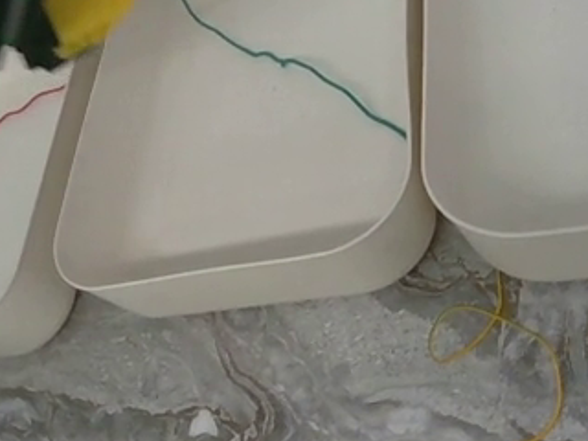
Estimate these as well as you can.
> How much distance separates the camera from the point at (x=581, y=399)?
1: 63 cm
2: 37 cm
2
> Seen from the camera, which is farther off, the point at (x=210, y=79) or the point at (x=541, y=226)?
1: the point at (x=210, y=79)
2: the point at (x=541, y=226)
1
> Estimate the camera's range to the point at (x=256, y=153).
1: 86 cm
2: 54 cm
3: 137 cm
2
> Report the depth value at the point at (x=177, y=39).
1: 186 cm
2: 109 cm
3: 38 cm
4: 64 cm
4
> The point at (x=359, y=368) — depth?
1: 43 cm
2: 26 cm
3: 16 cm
1
